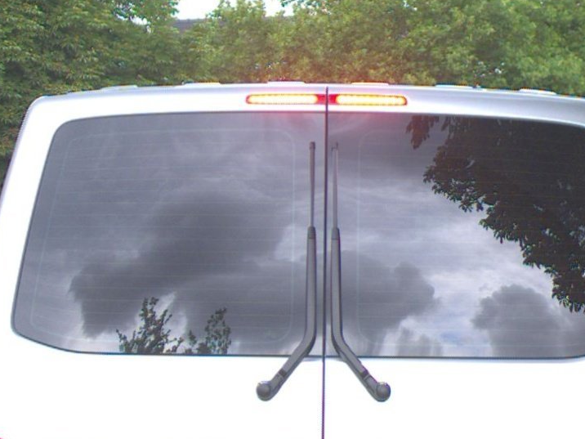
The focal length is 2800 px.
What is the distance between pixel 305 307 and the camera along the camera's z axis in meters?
6.42

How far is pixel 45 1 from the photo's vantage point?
50962mm

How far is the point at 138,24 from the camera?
52860 millimetres

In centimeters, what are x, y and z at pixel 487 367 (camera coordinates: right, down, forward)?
(45, 34, 642)

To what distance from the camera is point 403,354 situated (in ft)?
20.9

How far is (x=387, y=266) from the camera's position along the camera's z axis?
6.37 m

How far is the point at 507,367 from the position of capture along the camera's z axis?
20.9 ft

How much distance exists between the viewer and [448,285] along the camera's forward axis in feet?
21.2

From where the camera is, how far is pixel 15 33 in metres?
50.2

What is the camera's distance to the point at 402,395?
6338 mm
